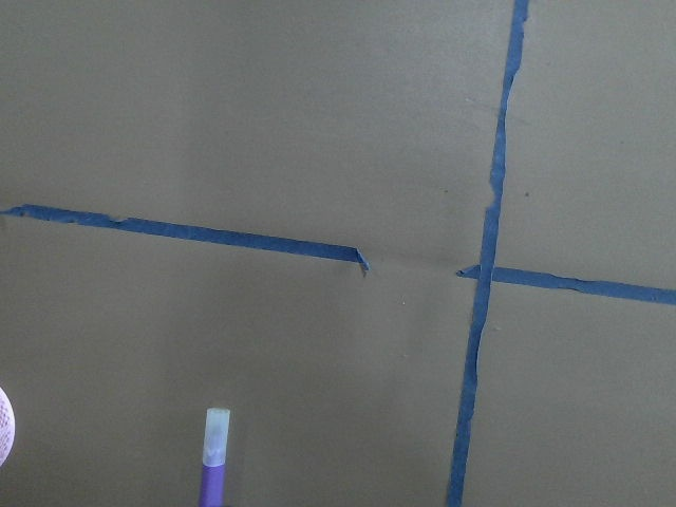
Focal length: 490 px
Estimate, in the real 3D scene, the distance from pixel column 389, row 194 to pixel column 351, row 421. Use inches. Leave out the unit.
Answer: 6.3
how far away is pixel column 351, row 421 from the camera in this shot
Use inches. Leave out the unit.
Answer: 13.3
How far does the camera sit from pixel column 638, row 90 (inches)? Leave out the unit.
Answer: 13.2
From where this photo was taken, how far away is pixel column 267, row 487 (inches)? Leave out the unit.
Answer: 13.3
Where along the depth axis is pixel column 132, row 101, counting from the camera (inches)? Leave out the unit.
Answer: 14.0
